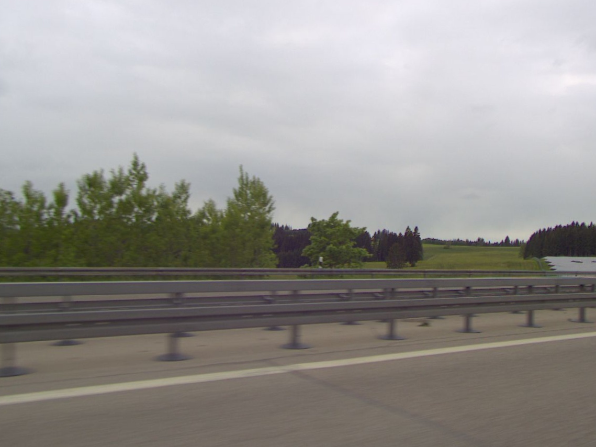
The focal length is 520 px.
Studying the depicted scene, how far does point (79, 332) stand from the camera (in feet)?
19.4

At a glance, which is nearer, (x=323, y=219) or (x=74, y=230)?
(x=74, y=230)

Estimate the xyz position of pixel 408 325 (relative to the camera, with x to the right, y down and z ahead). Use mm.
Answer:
(2359, 2103, 11070)

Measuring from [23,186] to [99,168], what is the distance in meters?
3.67

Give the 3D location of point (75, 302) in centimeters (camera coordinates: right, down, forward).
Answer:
(-388, 131, 877)

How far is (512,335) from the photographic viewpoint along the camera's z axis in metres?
9.45

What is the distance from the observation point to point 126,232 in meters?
26.4

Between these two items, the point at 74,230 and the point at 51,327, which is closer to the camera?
the point at 51,327

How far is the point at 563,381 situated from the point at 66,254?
2236 centimetres

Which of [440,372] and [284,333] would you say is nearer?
[440,372]

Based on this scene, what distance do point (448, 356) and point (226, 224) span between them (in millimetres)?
22789

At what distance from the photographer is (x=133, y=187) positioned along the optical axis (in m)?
28.2

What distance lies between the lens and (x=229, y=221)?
2957 centimetres

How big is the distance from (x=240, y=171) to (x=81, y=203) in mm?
10522

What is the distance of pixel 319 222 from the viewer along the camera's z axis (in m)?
38.3

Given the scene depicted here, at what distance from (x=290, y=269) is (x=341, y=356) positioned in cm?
1843

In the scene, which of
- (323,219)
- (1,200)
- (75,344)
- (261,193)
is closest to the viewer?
(75,344)

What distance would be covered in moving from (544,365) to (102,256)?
24.8m

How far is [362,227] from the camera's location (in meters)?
38.4

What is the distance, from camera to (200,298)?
10.1 meters

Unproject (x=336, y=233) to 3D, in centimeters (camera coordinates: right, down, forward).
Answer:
(295, 77, 4027)

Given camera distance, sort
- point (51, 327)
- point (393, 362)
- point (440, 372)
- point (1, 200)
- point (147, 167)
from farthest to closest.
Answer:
point (147, 167), point (1, 200), point (393, 362), point (440, 372), point (51, 327)

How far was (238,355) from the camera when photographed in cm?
709
